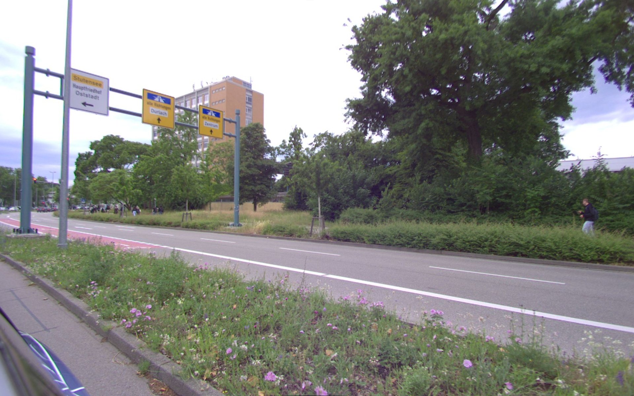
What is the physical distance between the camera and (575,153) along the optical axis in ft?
105

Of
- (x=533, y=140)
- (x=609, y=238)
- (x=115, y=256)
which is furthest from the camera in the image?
(x=533, y=140)

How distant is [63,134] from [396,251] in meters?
11.5

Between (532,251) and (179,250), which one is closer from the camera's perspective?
(532,251)

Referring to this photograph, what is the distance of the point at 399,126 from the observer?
19.4 meters

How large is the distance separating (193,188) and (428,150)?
17.7 metres

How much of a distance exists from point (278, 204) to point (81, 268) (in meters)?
42.8

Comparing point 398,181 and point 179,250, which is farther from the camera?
point 398,181

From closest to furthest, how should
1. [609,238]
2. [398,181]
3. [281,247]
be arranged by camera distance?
[609,238] → [281,247] → [398,181]

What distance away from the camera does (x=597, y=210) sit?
1255 centimetres

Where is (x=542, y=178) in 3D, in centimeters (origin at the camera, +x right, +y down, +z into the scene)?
(1148, -90, 1640)

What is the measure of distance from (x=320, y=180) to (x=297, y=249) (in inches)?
190

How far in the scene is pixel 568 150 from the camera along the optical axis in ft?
105

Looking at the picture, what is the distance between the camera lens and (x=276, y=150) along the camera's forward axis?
135 ft

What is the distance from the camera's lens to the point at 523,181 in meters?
17.3

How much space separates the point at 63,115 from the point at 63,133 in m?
0.53

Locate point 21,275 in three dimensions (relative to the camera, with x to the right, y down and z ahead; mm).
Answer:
(-6255, 1650, 7096)

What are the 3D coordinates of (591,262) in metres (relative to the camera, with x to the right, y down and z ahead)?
(7.79, 1.77, 9.18)

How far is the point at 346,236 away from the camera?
1485cm

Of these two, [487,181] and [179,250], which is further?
[487,181]

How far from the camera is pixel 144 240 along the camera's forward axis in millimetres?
15974

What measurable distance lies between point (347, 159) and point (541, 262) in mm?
27573

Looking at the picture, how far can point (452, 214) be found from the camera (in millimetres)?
18313
